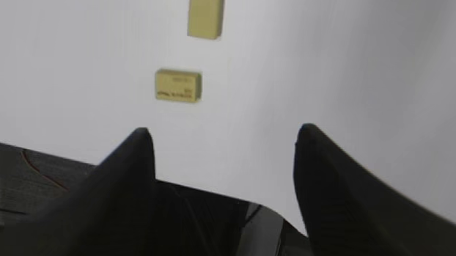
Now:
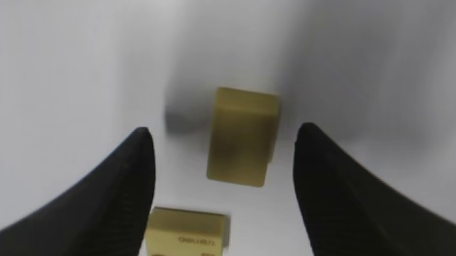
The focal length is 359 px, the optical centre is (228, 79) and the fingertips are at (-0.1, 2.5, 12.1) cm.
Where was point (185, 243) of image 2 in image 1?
[176, 81]
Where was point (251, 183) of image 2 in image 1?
[210, 37]
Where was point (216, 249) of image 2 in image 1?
[192, 85]
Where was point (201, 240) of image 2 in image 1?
[184, 79]
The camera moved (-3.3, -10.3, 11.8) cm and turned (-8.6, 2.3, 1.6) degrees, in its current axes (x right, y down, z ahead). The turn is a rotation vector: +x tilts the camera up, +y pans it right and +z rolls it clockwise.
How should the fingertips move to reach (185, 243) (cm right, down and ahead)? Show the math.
Same point in image 1: (176, 81)
Lens distortion: small
Corrected for the turn = (176, 81) rotated by (8.6, -2.3, -1.6) degrees = (160, 28)
Disparity in y = 28 - 243 = -215 px
Pixels from centre = 28 - 79 = -51 px
Depth = (focal length × move down - pixels from centre × move ahead) / disparity = (359 × (-10.3) - (-51) × 11.8) / (-215) = (-3697.7 - (-601.8)) / (-215) = -3095.9 / (-215) = 14.4 cm
Right of the camera = (x - centre x) × depth / focal length = (185 - 228) × 14.4 / 359 = -1.7 cm
Down from the camera = (y - centre y) × depth / focal length = (243 - 79) × 14.4 / 359 = 6.6 cm
Offset = (right, down, depth) - fingertips = (-1.7, 6.6, 14.4) - (-0.1, 2.5, 12.1) = (-1.6, 4.1, 2.3) cm
Between the fingers? no
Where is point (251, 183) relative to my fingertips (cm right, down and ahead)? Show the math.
Same point in image 1: (210, 37)
Lens distortion: small
Corrected for the turn = (210, 37) rotated by (8.6, -2.3, -1.6) degrees = (193, -18)
Disparity in y = -18 - 183 = -201 px
Pixels from centre = -18 - 79 = -97 px
Depth = (focal length × move down - pixels from centre × move ahead) / disparity = (359 × (-10.3) - (-97) × 11.8) / (-201) = (-3697.7 - (-1144.6)) / (-201) = -2553.1 / (-201) = 12.7 cm
Right of the camera = (x - centre x) × depth / focal length = (251 - 228) × 12.7 / 359 = 0.8 cm
Down from the camera = (y - centre y) × depth / focal length = (183 - 79) × 12.7 / 359 = 3.7 cm
Offset = (right, down, depth) - fingertips = (0.8, 3.7, 12.7) - (-0.1, 2.5, 12.1) = (0.9, 1.2, 0.6) cm
Between the fingers? maybe
